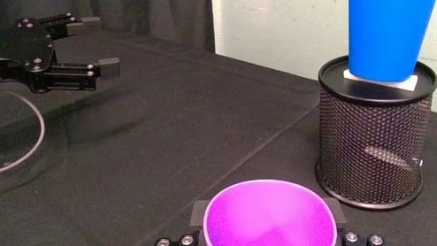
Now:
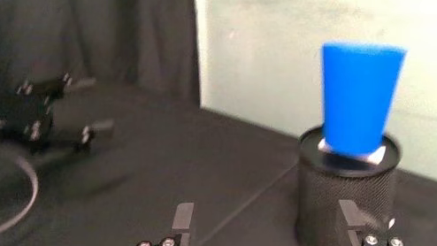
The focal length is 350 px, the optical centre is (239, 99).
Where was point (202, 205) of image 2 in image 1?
[217, 147]
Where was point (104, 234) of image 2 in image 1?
[116, 174]
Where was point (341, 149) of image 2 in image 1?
[367, 77]
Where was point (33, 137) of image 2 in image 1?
[34, 71]
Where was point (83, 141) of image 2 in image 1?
[88, 76]
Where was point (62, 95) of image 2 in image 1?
[65, 33]
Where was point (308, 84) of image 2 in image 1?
[327, 32]
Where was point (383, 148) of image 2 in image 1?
[415, 77]
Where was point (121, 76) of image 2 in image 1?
[132, 28]
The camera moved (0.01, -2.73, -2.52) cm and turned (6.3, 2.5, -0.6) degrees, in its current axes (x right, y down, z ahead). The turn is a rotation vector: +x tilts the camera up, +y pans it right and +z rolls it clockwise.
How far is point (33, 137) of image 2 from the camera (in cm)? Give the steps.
In image 1: (34, 71)
Lens distortion: small
Without the rotation = (34, 71) rotated by (-6.3, -2.5, 0.6) degrees = (14, 107)
Shift in y = 107 − 137 = -30 px
Pixels from centre = 107 − 99 = 8 px
Depth = (focal length × move down − pixels from centre × move ahead) ÷ shift = (350 × (-2.73) − 8 × (-2.52)) ÷ (-30) = (-955.5 − (-20.16)) ÷ (-30) = -935.34 ÷ (-30) = 31.2 cm
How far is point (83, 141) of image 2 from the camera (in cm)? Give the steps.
In image 1: (88, 76)
Lens distortion: small
Without the rotation = (88, 76) rotated by (-6.3, -2.5, 0.6) degrees = (70, 113)
Shift in y = 113 − 141 = -28 px
Pixels from centre = 113 − 99 = 14 px
Depth = (focal length × move down − pixels from centre × move ahead) ÷ shift = (350 × (-2.73) − 14 × (-2.52)) ÷ (-28) = (-955.5 − (-35.28)) ÷ (-28) = -920.22 ÷ (-28) = 32.9 cm
